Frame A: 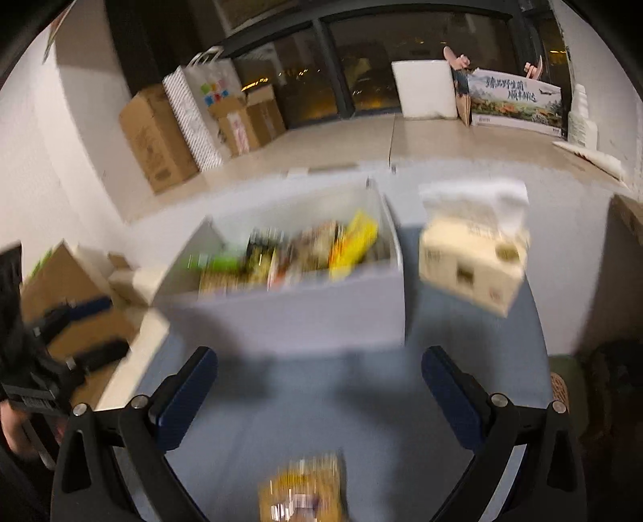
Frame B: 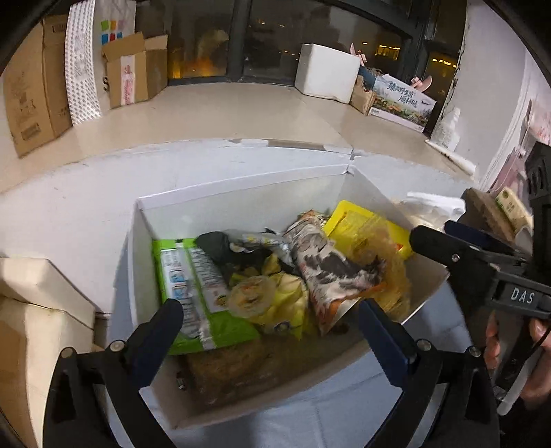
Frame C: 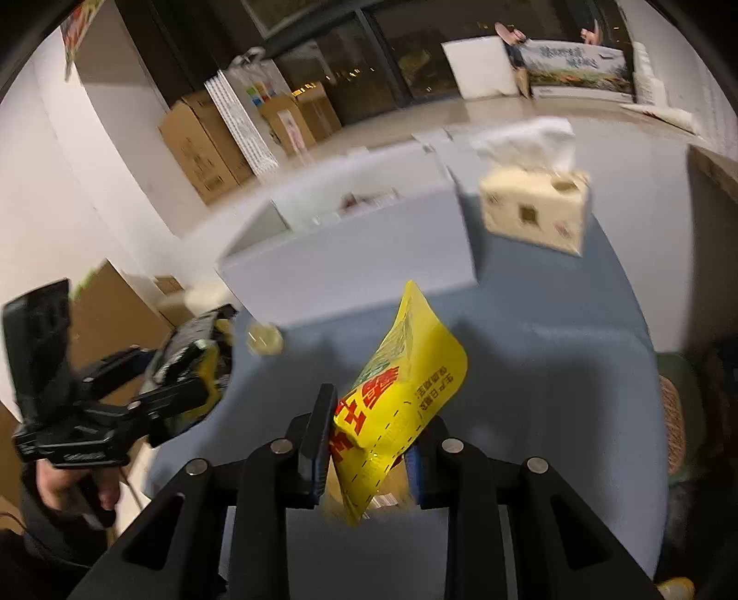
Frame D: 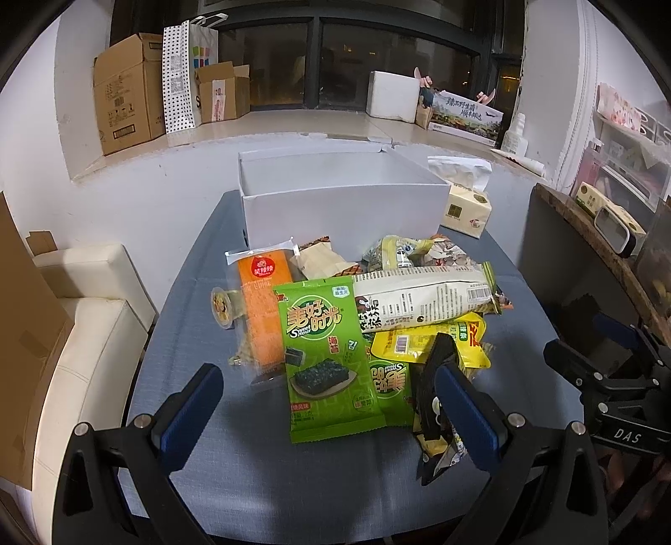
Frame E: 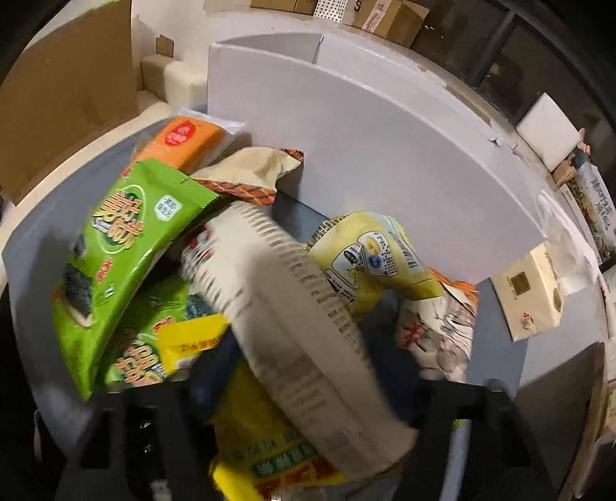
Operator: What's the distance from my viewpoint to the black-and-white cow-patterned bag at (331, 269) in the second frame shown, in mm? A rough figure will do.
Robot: 184 millimetres
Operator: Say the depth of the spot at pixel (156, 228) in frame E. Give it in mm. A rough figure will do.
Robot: 104 millimetres
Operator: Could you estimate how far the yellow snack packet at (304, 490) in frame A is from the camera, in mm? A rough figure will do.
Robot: 166 millimetres
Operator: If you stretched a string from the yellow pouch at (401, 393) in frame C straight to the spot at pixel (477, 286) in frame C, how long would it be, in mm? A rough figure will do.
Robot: 236 millimetres
